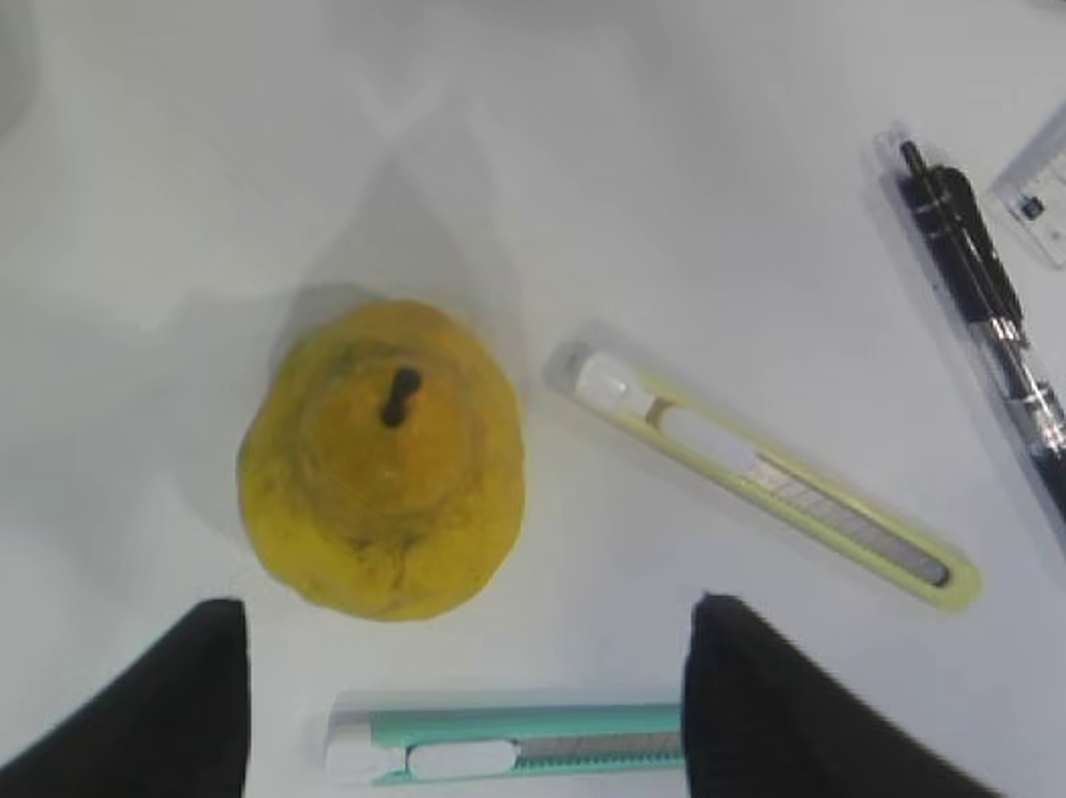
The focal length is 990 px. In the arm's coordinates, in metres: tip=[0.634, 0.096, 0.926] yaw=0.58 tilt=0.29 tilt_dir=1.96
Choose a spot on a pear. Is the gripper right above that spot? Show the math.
Pear: at (384, 462)
Going straight down, the gripper lands at: (441, 525)
Error right in the image ≈ -0.012 m
Error up in the image ≈ 0.016 m
Image right, in the arm's axes = (cos(yaw), sin(yaw)) = (cos(0.58), sin(0.58)) = (0.836, 0.548)
Image up, in the arm's axes = (-sin(yaw), cos(yaw)) = (-0.548, 0.836)
Move = error right × image right + error up × image up = -0.012 × (0.836, 0.548) + 0.016 × (-0.548, 0.836) = (-0.019, 0.007) m
New position = tip + move = (0.634, 0.096) + (-0.019, 0.007) = (0.615, 0.103) m
Length of the move = √((-0.019)² + 0.007²) = 0.02025 m
Lined up (within 0.02 m)? 0.02025 ≥ 0.02, so no
